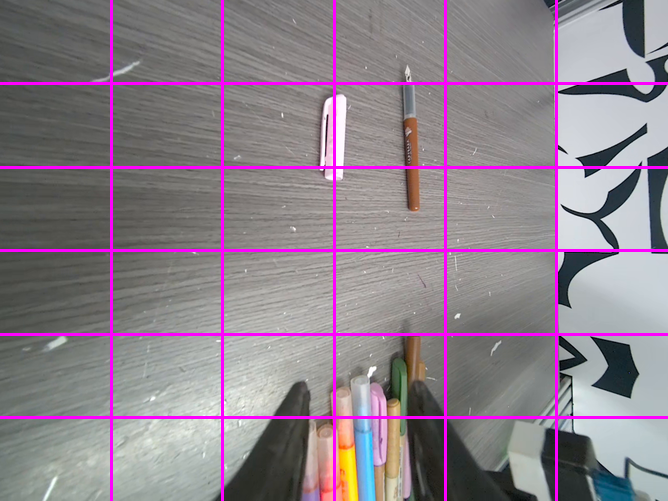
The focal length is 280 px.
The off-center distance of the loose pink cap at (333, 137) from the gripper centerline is 1.4 cm left.
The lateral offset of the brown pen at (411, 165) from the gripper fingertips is 5.4 cm right.
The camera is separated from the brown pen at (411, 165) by 26.1 cm.
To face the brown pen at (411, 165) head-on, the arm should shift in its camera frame up.
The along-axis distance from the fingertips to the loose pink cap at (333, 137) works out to 14.9 cm.
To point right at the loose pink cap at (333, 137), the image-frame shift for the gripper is up.
